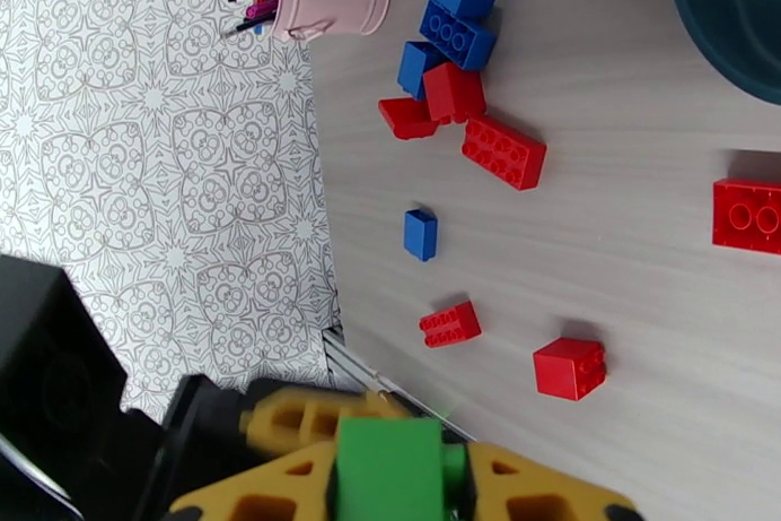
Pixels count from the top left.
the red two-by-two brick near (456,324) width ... 0.031 m.
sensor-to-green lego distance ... 0.072 m.
